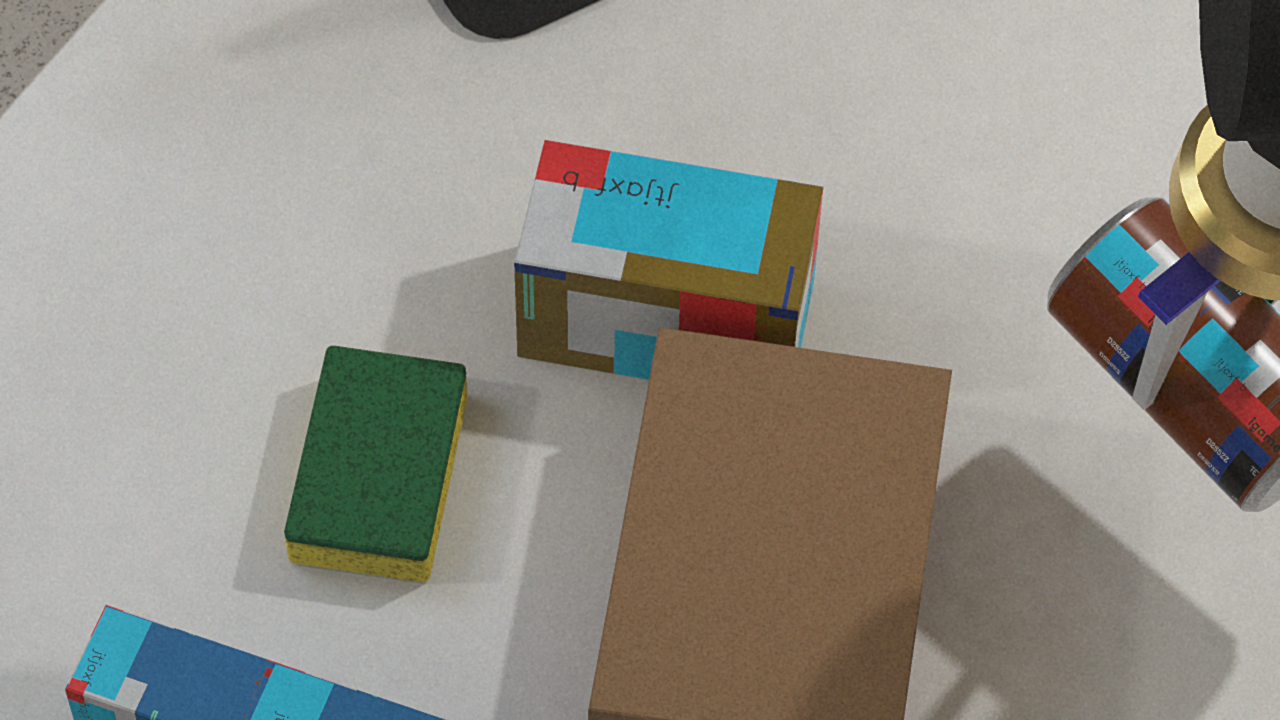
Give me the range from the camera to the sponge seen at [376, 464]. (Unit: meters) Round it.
1.6

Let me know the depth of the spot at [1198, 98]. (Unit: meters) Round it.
1.7

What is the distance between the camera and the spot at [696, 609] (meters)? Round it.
1.5

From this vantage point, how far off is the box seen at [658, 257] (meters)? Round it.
1.6

